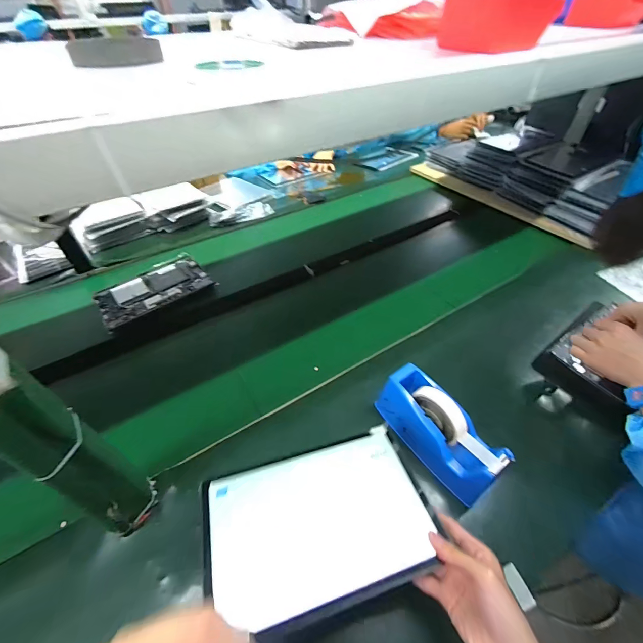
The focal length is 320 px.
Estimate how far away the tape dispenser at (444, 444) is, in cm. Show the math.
Opposite edges: (385, 382), (493, 483)
Actual size ≈ 22.6 cm
Size in pixels = √((493 - 385)² + (483 - 382)²) = 148 px
Distance from the camera = focal length · actual size / size in pixels = 320 · 22.6 / 148 = 48.9 cm
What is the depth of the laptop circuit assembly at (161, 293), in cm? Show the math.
Opposite edges: (101, 314), (201, 267)
Actual size ≈ 27.8 cm
Size in pixels = √((201 - 101)² + (314 - 267)²) = 110 px
Distance from the camera = focal length · actual size / size in pixels = 320 · 27.8 / 110 = 80.9 cm
